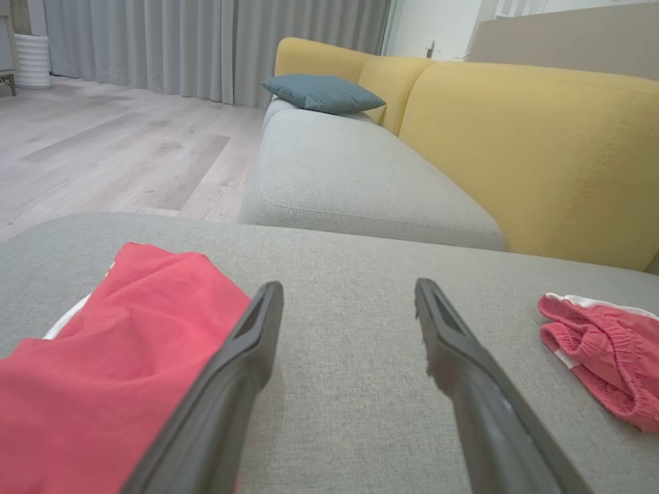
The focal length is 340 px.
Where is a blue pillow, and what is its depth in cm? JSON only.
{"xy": [320, 93], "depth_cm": 156.3}
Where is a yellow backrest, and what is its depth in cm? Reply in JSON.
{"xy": [576, 149], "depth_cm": 62.3}
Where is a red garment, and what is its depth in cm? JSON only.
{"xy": [49, 426], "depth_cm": 13.7}
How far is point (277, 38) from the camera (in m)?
3.16
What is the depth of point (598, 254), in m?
0.69
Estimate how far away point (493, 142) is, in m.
0.87
